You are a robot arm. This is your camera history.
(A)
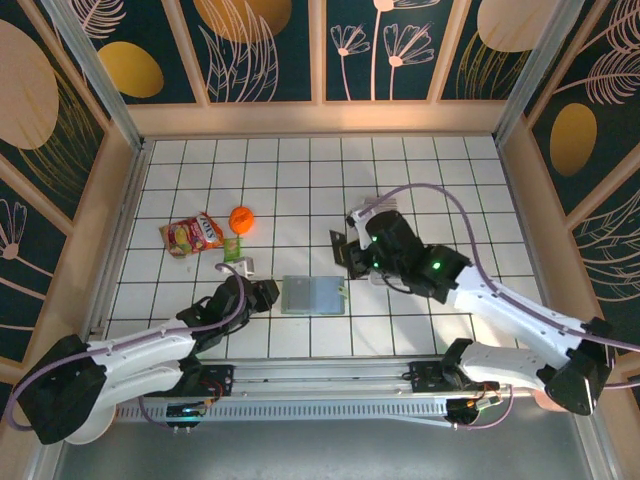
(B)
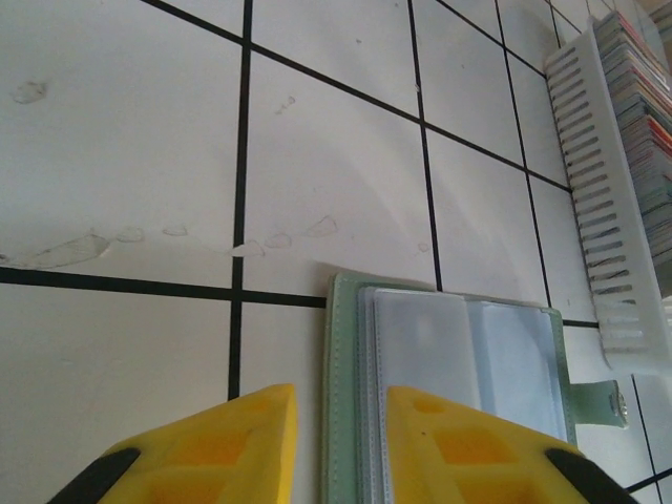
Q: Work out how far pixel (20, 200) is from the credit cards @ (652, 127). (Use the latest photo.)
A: approximately 34.3 cm
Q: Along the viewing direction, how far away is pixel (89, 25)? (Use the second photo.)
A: approximately 12.8 cm
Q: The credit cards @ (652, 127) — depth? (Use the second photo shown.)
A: approximately 27.2 cm
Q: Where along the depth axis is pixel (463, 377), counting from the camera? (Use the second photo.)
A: approximately 16.9 cm
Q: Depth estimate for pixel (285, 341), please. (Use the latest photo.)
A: approximately 14.1 cm
